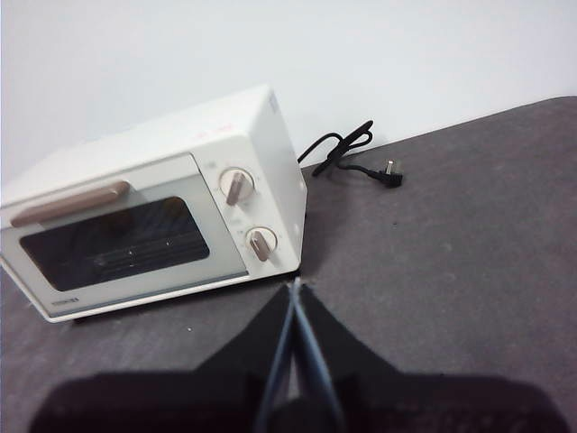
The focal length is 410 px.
What distance separates the surface at x=18, y=227 from the surface at x=311, y=39, in metres? Just the number.
=> 0.514
depth of the surface at x=311, y=39
Answer in metres. Just the number.
=> 0.689
Estimate the distance between the camera and the surface at x=330, y=287. Answer in metres. Just the number.
=> 0.478
Which sits closer to the camera, the surface at x=143, y=331 or the surface at x=54, y=46, in this frame?
=> surface at x=143, y=331
